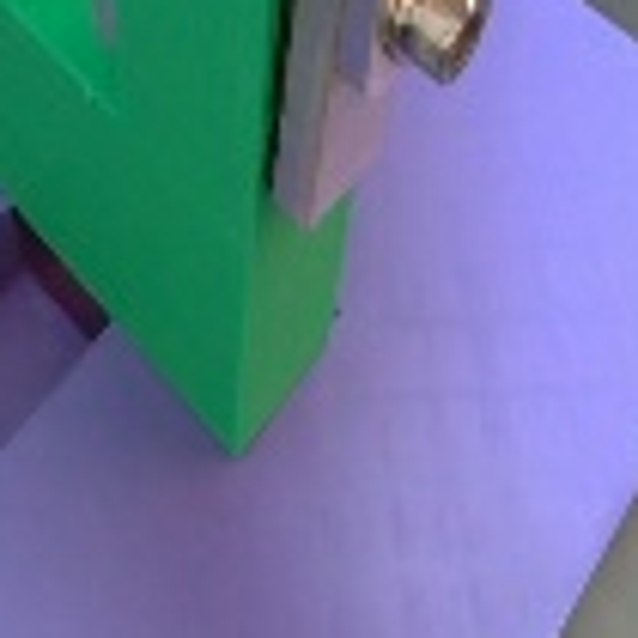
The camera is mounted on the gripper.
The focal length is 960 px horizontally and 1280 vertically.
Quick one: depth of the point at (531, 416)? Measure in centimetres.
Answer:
Its depth is about 20.5 centimetres.
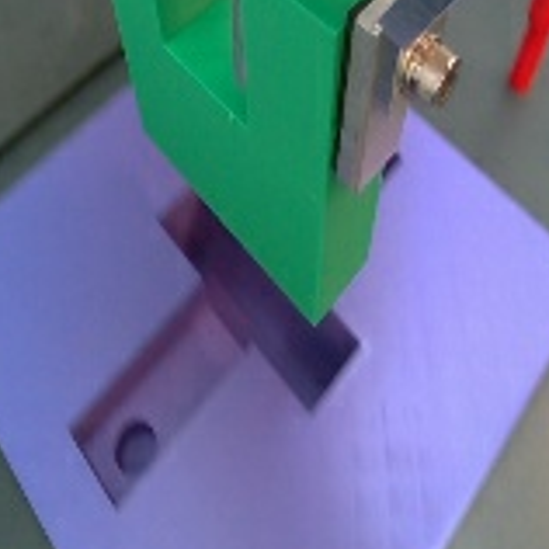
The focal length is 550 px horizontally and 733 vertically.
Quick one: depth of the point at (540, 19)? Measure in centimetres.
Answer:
Its depth is about 32.3 centimetres.
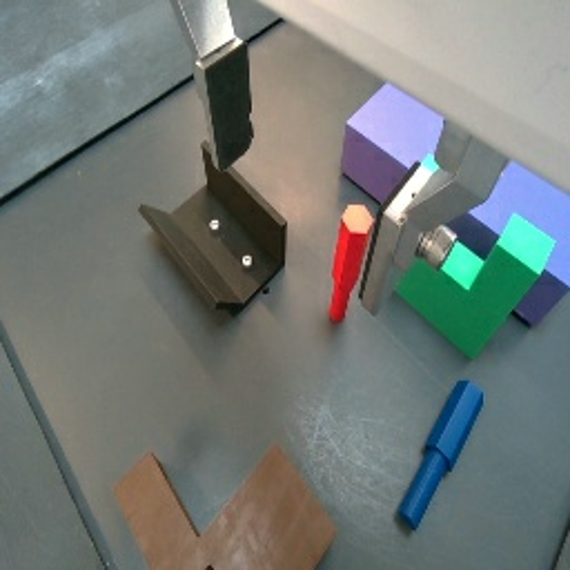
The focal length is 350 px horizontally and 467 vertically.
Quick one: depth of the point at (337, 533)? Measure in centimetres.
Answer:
Its depth is about 25.0 centimetres.
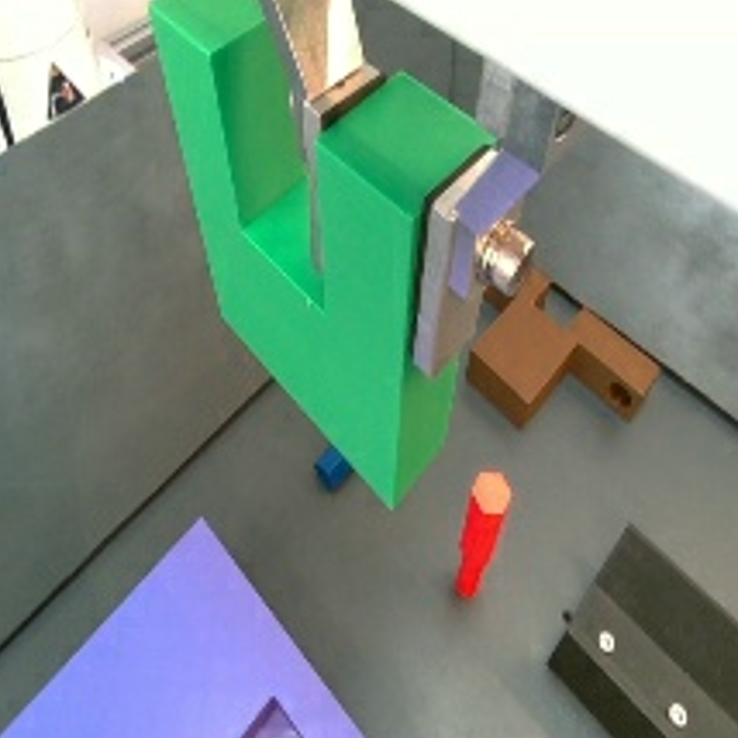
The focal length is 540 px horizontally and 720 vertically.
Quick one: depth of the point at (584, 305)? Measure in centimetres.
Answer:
Its depth is about 50.7 centimetres.
